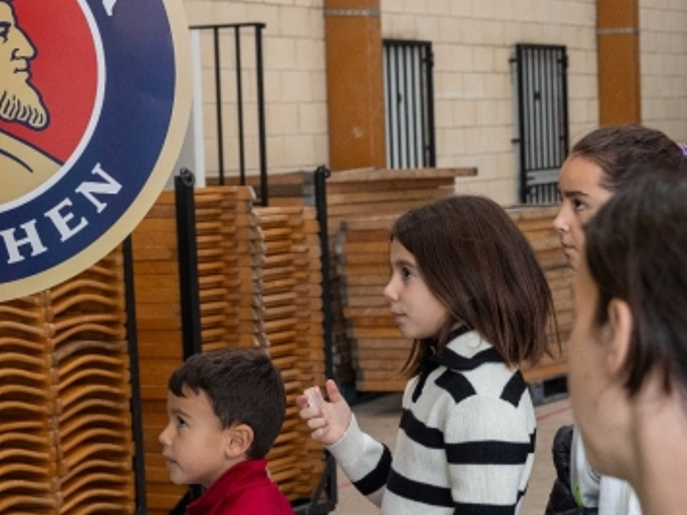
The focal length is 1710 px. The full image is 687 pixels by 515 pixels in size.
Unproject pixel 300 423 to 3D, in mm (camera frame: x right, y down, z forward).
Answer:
(-164, 639, 6583)

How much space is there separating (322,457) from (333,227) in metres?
3.63

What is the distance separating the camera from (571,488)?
2847 mm

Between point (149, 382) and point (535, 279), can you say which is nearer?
point (535, 279)

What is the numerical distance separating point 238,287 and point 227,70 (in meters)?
4.59

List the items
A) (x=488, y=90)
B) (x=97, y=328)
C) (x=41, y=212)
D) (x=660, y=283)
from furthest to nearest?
(x=488, y=90)
(x=97, y=328)
(x=41, y=212)
(x=660, y=283)

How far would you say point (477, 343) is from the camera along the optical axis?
10.00ft

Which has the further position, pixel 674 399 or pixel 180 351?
pixel 180 351

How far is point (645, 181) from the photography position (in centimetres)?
154

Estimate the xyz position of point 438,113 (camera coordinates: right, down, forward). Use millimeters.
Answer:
(734, -1118, 13310)

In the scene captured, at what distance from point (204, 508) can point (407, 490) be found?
38 cm

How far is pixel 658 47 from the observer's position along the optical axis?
693 inches

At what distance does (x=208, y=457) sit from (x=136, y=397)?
3.00 meters

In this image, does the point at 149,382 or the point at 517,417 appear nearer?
the point at 517,417

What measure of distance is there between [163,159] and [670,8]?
1584cm

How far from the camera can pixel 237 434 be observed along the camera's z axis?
2.99 meters

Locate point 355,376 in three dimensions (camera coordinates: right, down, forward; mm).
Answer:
(71, 734, 10531)

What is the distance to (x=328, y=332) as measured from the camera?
7.32 metres

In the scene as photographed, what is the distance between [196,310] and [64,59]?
3.52 m

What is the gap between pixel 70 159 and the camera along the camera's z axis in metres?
2.72

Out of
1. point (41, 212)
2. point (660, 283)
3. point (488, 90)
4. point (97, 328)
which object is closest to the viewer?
point (660, 283)

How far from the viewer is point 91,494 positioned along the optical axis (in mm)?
5752

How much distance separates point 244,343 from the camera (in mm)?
6510
